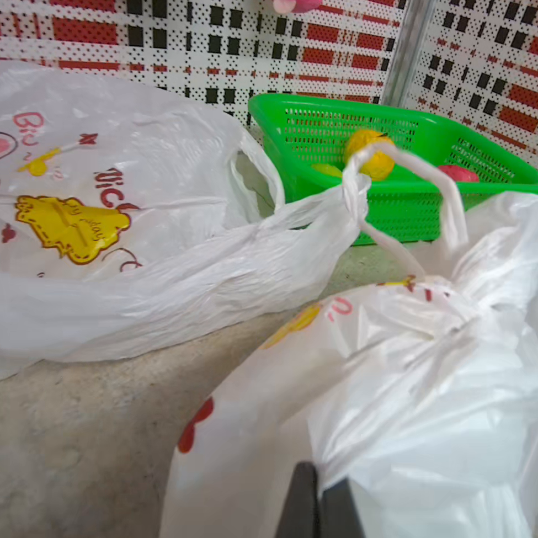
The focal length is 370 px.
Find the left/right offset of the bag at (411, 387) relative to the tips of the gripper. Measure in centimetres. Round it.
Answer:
Right by 3 centimetres
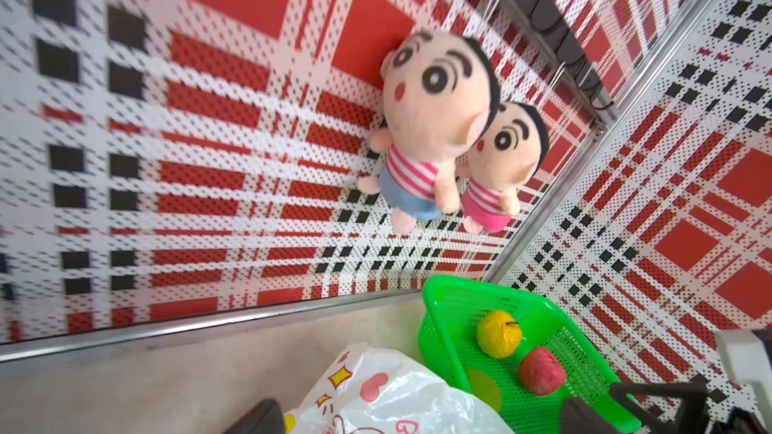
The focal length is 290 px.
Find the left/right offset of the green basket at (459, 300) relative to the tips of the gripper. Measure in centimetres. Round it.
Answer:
Right by 8 centimetres
